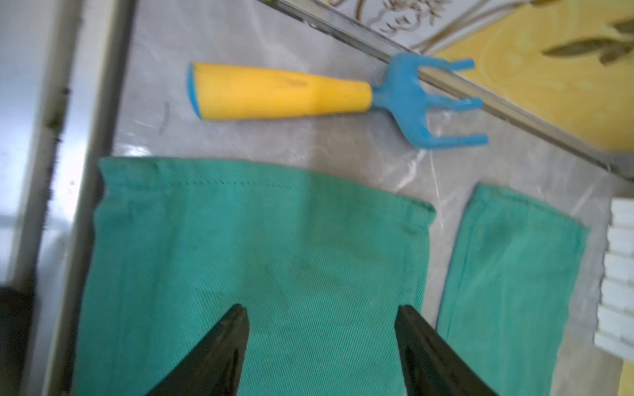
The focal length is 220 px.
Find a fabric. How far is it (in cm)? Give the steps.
Location: (302, 245)
Opposite edges: (87, 276), (424, 287)
Size in the image = √((424 − 87)² + (287 − 276)²) = 337 px
True size ≈ 22.1 cm
Depth = focal length × true size ÷ size in the image = 220 × 22.1 ÷ 337 = 14.4 cm
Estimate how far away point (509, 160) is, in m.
0.225
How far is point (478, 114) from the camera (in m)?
0.204
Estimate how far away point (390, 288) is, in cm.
17.6
